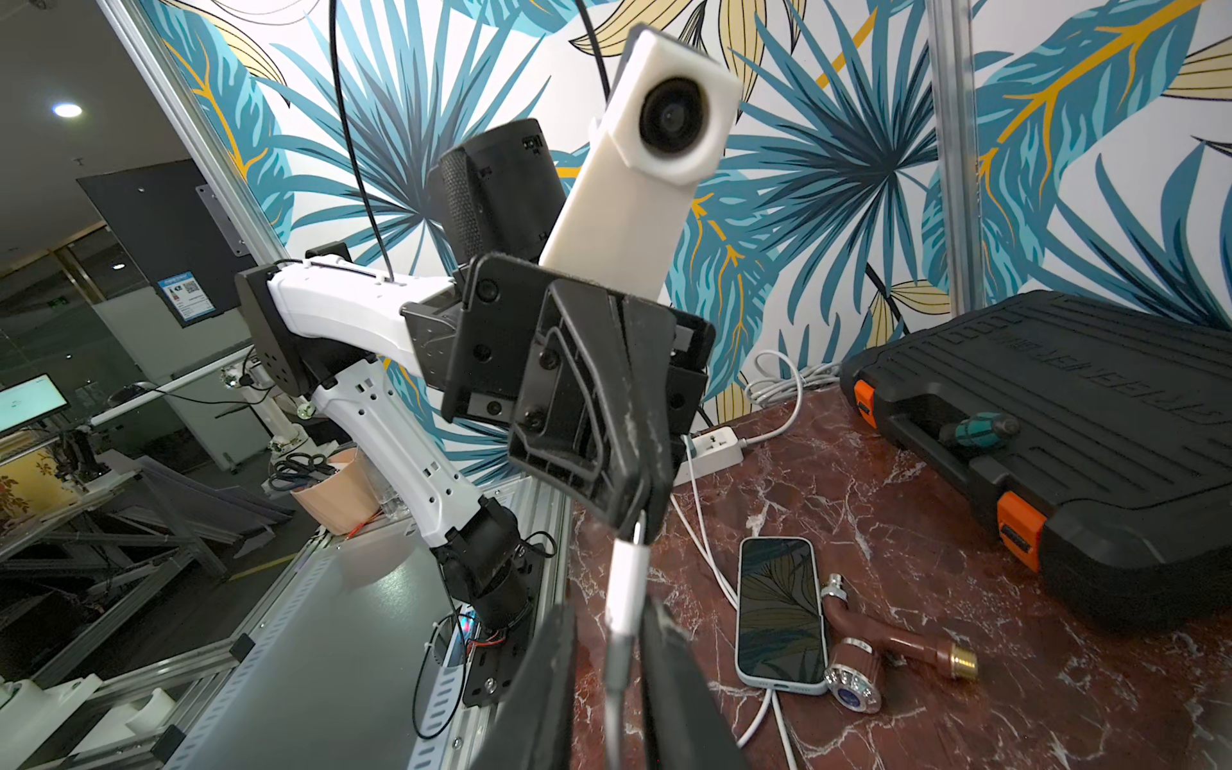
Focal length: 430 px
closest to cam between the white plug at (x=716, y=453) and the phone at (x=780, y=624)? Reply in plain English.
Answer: In the depth comparison of the white plug at (x=716, y=453) and the phone at (x=780, y=624), the closer one is the phone.
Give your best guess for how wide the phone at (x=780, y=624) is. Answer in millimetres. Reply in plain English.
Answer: The breadth of the phone at (x=780, y=624) is about 74 mm.
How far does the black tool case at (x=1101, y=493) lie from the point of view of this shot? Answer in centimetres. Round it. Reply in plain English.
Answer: The black tool case at (x=1101, y=493) is at a depth of 32 cm.
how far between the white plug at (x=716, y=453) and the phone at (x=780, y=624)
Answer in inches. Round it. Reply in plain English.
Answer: A straight line from the white plug at (x=716, y=453) to the phone at (x=780, y=624) would be 10 in long.
